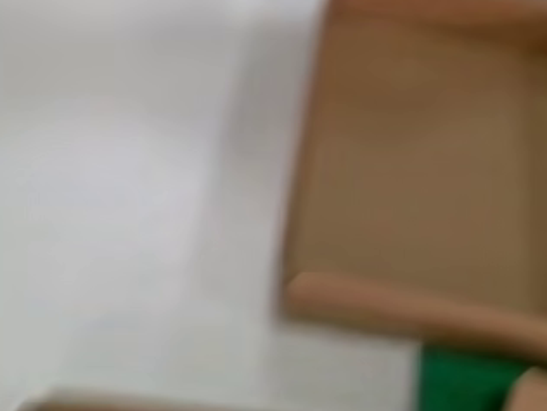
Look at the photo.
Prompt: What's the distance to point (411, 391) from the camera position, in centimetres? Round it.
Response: roughly 34 centimetres

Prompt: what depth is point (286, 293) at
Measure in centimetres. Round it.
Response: roughly 33 centimetres

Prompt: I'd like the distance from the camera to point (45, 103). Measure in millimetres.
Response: roughly 417 millimetres

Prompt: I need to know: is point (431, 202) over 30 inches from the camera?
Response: no

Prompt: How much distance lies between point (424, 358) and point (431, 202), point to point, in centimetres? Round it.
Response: roughly 10 centimetres

